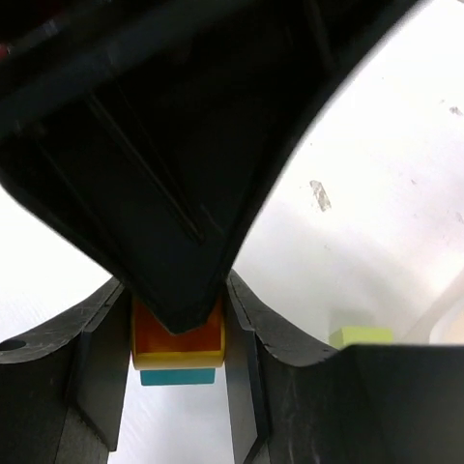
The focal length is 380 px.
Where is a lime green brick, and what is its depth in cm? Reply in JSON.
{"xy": [349, 335], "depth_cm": 24.5}
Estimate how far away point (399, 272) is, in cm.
29.3
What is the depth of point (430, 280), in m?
0.289
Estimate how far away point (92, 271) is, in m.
0.304
